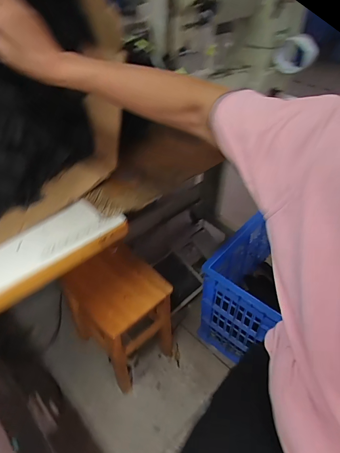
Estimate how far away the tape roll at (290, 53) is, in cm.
82.7
